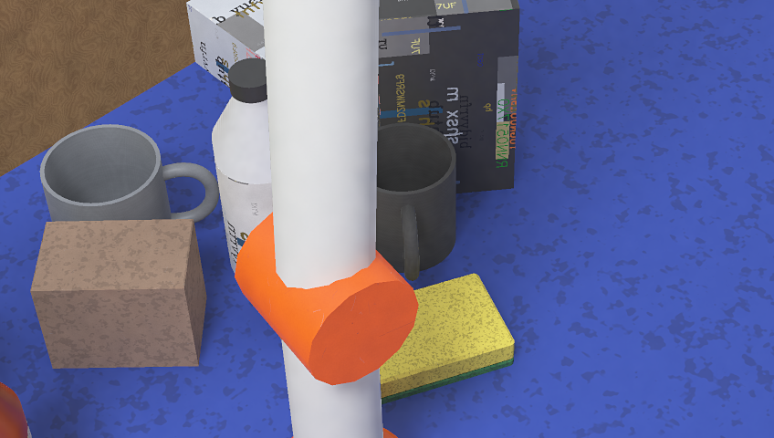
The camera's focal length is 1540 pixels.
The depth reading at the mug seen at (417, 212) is 105.2 cm.
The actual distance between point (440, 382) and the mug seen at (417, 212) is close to 11.9 cm.
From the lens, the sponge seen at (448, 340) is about 101.6 cm away.
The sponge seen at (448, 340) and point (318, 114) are 34.9 cm apart.
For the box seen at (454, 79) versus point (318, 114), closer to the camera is point (318, 114).
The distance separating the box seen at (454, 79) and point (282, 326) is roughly 33.2 cm.
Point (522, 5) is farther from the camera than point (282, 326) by 51.7 cm.
